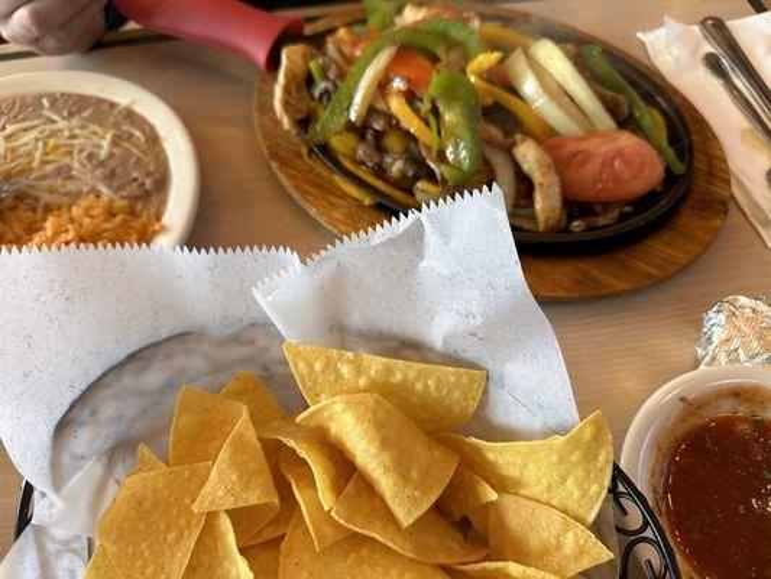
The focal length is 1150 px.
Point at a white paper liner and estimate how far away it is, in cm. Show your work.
Location: (437, 307)
Endpoints: (318, 255), (564, 368)
Apparent size = √((564 − 318)² + (368 − 255)²) = 271 px
True size ≈ 11.8 cm
Depth = focal length × true size ÷ apparent size = 1150 × 11.8 ÷ 271 = 50.1 cm
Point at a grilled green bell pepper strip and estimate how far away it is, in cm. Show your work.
Location: (359, 70)
Endpoints: (310, 132), (421, 29)
Apparent size = √((421 − 310)² + (132 − 29)²) = 151 px
True size ≈ 9.0 cm
Depth = focal length × true size ÷ apparent size = 1150 × 9.0 ÷ 151 = 68.5 cm
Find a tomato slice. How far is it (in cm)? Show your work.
Location: (605, 165)
Endpoints: (554, 161), (663, 171)
Apparent size = √((663 − 554)² + (171 − 161)²) = 109 px
True size ≈ 6.3 cm
Depth = focal length × true size ÷ apparent size = 1150 × 6.3 ÷ 109 = 66.5 cm
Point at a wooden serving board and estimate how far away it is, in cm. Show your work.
Location: (535, 267)
Endpoints: (271, 162), (722, 223)
Apparent size = √((722 − 271)² + (223 − 162)²) = 455 px
True size ≈ 26.4 cm
Depth = focal length × true size ÷ apparent size = 1150 × 26.4 ÷ 455 = 66.7 cm
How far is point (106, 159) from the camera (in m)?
0.665
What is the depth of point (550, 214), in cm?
65.1
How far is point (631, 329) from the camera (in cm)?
63.7
